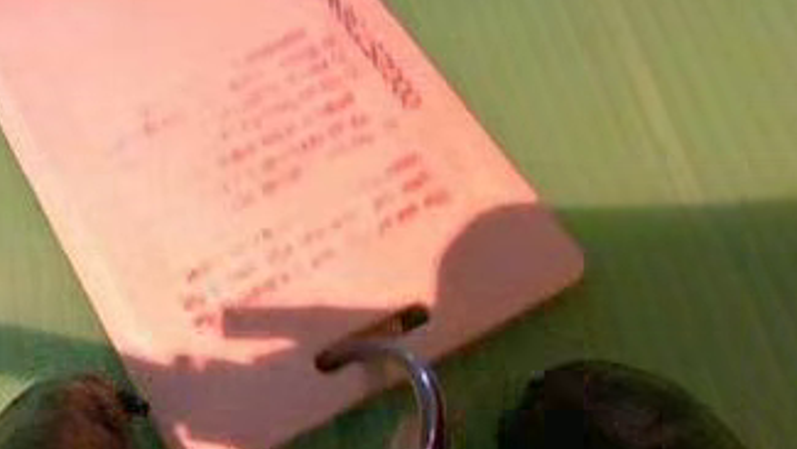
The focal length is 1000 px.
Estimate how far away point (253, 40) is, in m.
0.125
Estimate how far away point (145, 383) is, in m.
0.101
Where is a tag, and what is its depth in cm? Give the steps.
Position in the image: (261, 175)
Edge pixels: (67, 249), (422, 55)
Span in pixels = sqrt((422 - 67)^2 + (249 - 55)^2) = 405 px
Physical span: about 4.9 cm
Distance from the camera = focal length * physical span / span in pixels = 1000 * 4.9 / 405 = 12.1 cm
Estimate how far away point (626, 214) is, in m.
0.120
